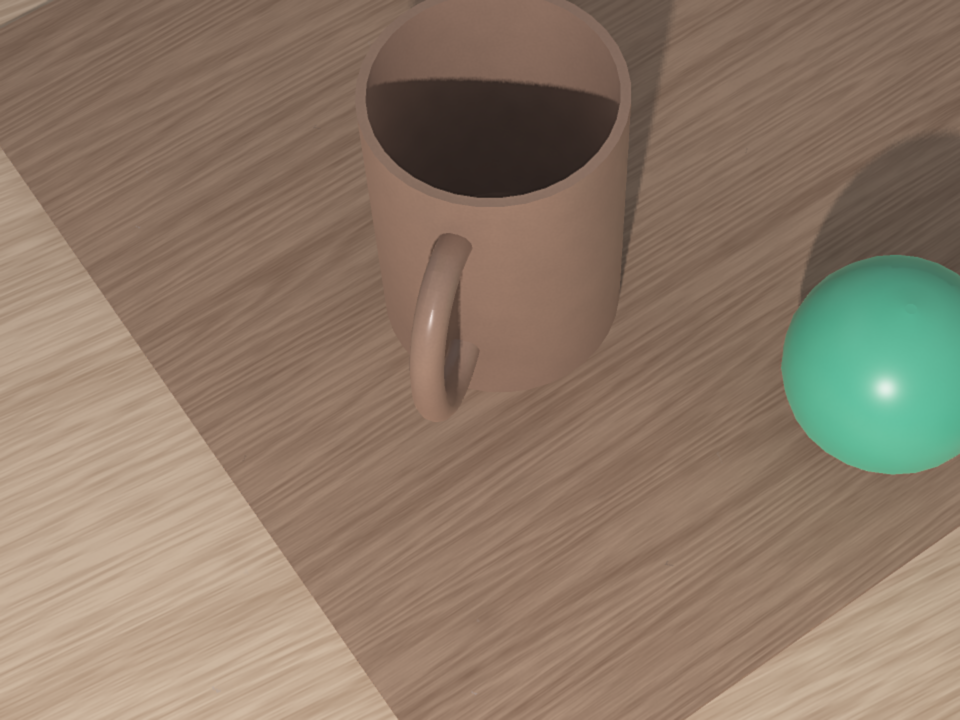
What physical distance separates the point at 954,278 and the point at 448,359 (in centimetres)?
15.5

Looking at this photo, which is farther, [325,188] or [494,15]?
[325,188]

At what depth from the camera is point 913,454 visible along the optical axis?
544mm

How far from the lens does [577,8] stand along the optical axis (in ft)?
1.774

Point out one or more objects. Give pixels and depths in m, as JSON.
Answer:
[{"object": "ball", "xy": [879, 364], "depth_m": 0.533}]

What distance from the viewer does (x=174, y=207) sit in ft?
2.106

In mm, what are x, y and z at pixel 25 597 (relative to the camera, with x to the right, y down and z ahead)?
(-141, 74, 576)

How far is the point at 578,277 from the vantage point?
0.556 meters

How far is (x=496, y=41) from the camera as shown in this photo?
564 millimetres

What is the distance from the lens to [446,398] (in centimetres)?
54.4

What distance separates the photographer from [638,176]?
2.105 ft

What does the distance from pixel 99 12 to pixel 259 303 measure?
14.3cm

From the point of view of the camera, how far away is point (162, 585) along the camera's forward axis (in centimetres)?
57.6

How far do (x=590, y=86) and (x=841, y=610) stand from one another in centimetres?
17.7

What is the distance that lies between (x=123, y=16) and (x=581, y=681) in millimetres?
305

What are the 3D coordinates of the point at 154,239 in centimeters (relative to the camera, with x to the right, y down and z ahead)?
(-11.2, -4.1, 63.6)

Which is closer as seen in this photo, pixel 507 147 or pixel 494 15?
pixel 494 15

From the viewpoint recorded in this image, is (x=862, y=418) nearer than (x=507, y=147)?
Yes
